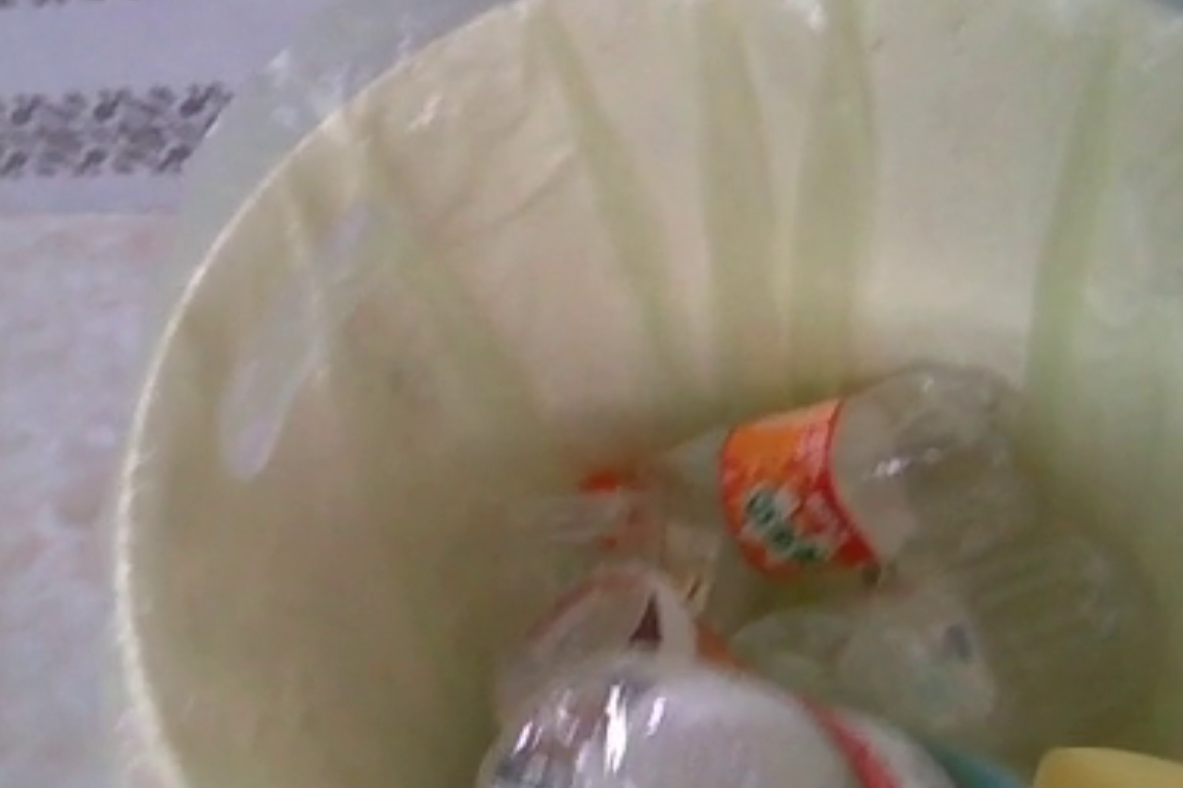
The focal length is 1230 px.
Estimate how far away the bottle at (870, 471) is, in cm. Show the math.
Actual span ≈ 9.8 cm
Endpoints: (709, 510), (1009, 439)
Span in the image = √((1009 - 709)² + (510 - 439)²) = 308 px
Depth = focal length × actual span / span in the image = 1230 × 9.8 / 308 = 39.1 cm
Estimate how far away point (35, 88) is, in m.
0.70
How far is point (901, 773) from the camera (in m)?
0.23
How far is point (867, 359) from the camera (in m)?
0.41
